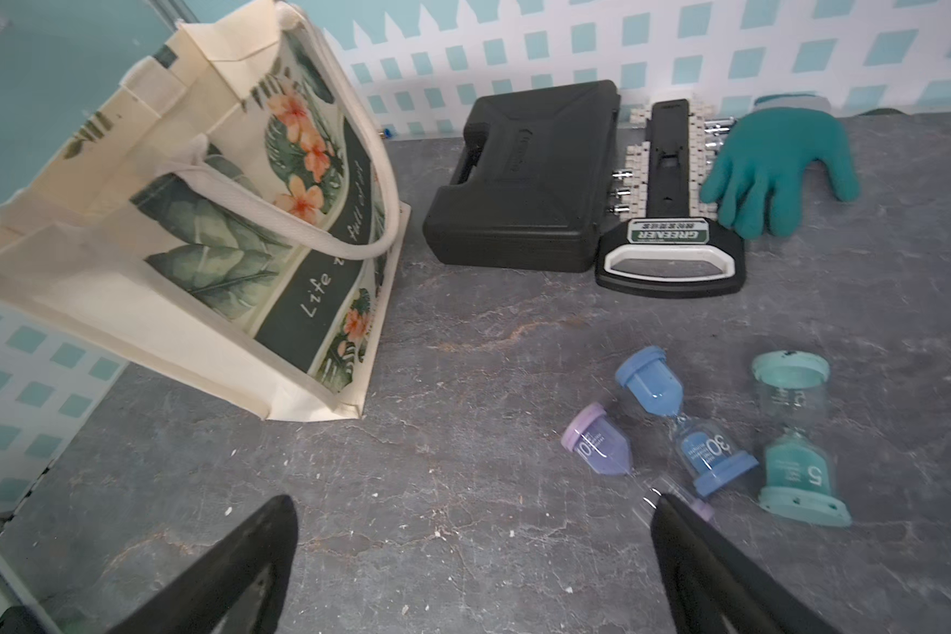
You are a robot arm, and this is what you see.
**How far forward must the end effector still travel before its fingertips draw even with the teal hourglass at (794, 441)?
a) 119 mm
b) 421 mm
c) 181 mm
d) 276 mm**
a

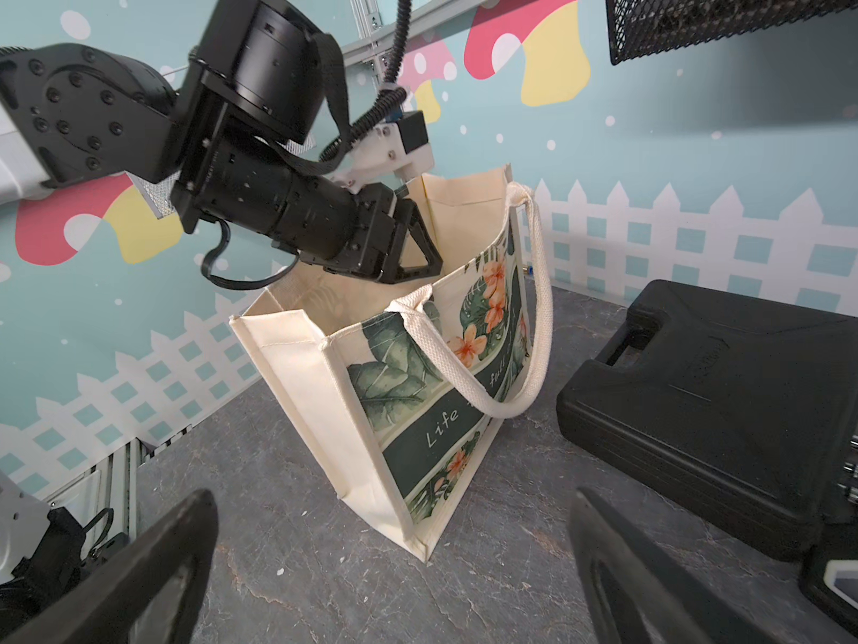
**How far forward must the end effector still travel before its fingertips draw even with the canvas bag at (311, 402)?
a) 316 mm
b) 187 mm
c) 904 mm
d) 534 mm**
b

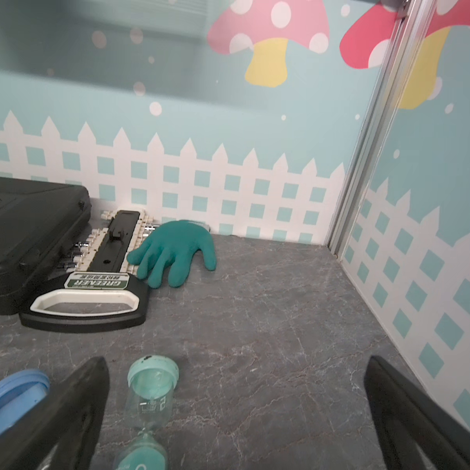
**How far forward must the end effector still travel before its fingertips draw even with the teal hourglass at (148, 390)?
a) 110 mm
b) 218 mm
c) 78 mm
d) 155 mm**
c

